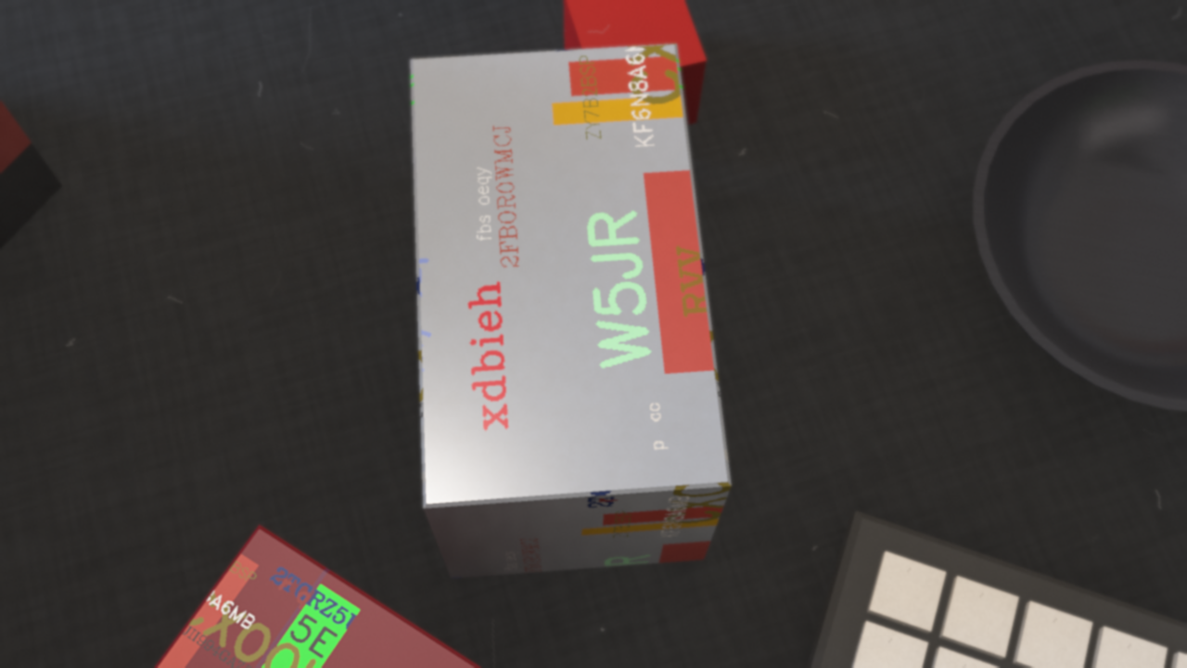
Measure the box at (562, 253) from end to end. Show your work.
True size: about 13.3 cm
Edges: (551, 51), (581, 568)
Size in pixels = sqrt((581 - 551)^2 + (568 - 51)^2) = 518 px
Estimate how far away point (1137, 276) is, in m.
0.388
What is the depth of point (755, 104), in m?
0.415
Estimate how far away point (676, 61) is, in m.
0.336
